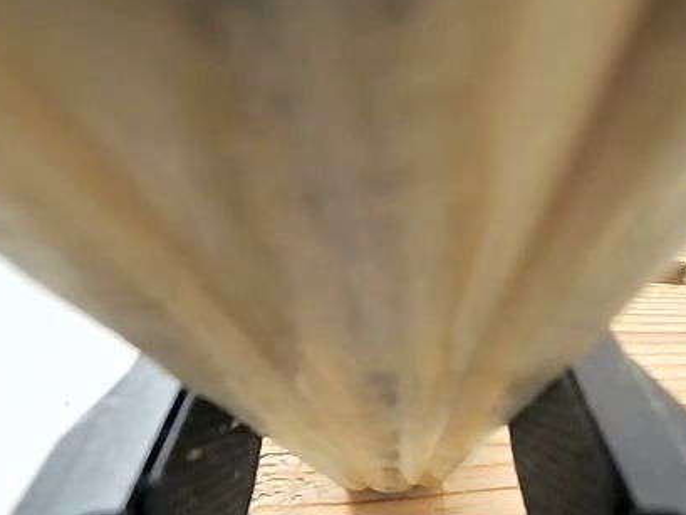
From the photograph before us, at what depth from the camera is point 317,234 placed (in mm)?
49

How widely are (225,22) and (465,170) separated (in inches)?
0.87

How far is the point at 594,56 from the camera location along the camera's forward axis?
3.8cm

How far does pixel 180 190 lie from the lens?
1.85 inches

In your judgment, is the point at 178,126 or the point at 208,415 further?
the point at 208,415

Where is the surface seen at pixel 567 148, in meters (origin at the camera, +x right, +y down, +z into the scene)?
(0.020, -0.010, 0.042)

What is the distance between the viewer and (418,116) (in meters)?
0.041

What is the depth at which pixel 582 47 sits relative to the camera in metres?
0.038

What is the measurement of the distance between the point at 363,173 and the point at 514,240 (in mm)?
17

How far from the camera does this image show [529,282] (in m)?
0.053

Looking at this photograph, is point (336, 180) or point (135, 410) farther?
point (135, 410)

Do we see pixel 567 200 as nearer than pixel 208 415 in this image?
Yes

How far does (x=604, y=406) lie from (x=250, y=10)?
2.28 inches

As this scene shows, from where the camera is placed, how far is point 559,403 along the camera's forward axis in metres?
0.066

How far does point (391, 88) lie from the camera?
0.040 meters

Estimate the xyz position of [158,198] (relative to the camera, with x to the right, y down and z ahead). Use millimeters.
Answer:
(-16, -5, 48)

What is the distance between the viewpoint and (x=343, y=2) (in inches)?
1.41

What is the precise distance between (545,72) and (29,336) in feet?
0.838

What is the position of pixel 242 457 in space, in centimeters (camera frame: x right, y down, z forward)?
(-1.5, 3.0, 7.9)
